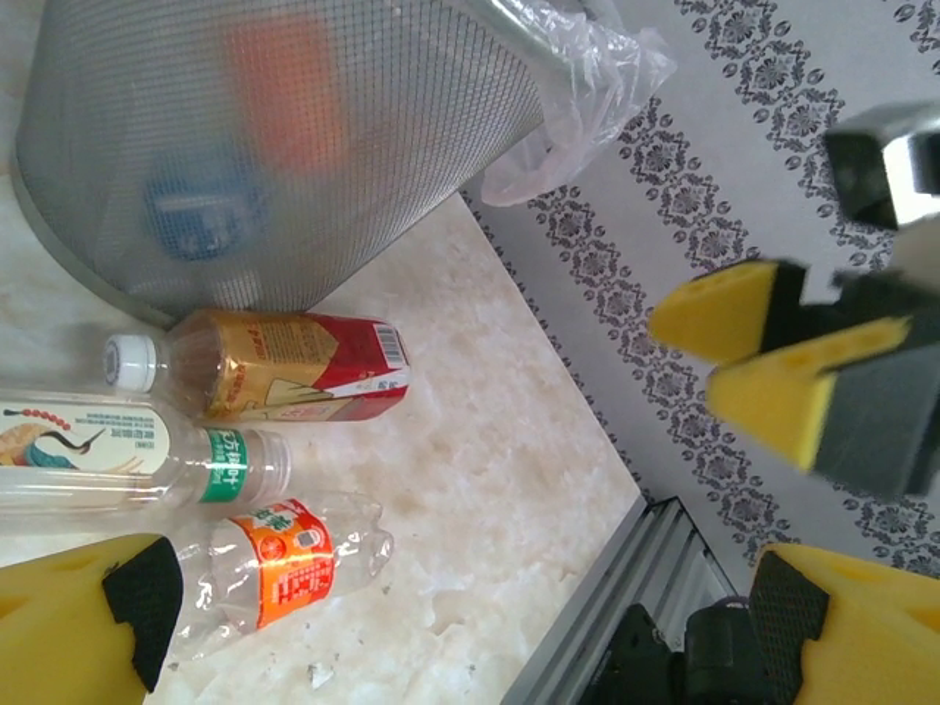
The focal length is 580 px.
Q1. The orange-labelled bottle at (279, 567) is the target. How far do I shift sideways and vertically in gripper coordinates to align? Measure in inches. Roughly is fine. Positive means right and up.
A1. -4, -6

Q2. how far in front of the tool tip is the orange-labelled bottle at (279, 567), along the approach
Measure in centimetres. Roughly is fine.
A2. 14

